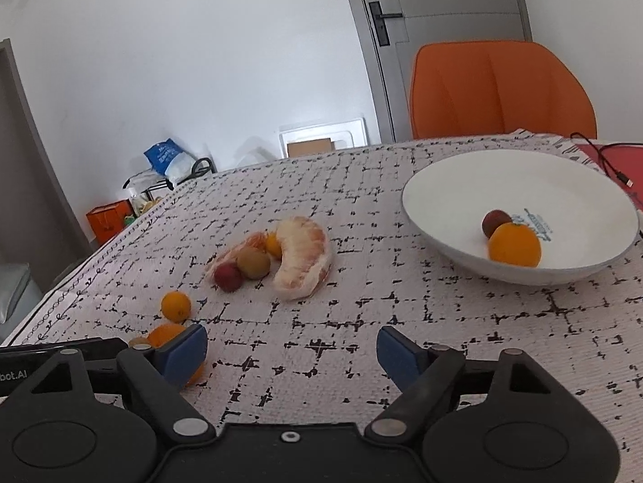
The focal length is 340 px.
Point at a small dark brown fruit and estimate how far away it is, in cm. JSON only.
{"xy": [493, 218], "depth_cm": 21.8}
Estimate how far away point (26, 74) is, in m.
1.858
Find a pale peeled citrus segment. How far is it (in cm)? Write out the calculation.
Location: (307, 259)
Endpoints: (282, 257), (332, 260)
Size in pixels = sqrt((332 - 282)**2 + (260 - 257)**2) = 50 px
True size ~ 3.8 cm
Distance from the camera = focal length * true size / size in pixels = 340 * 3.8 / 50 = 25.8 cm
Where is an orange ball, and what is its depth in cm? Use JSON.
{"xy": [513, 243], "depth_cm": 17.7}
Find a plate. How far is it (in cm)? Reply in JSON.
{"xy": [445, 195], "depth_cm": 28.3}
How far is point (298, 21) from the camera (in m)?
1.411
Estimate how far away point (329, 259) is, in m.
0.260
